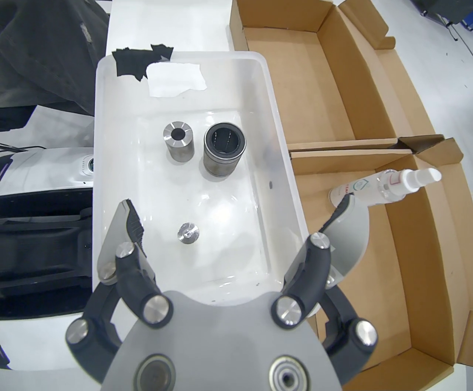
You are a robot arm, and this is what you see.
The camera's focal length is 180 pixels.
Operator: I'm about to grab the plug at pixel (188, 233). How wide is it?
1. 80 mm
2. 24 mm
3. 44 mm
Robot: 2
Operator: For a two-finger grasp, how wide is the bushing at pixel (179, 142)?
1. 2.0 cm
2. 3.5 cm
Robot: 2
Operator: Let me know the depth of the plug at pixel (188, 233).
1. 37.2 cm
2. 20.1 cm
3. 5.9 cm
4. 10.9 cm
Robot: 2
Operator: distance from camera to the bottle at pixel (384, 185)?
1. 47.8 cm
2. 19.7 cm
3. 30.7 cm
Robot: 2
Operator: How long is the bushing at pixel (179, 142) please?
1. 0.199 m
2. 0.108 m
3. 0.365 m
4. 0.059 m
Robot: 4
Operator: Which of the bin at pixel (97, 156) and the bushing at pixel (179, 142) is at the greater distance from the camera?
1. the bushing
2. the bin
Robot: 1
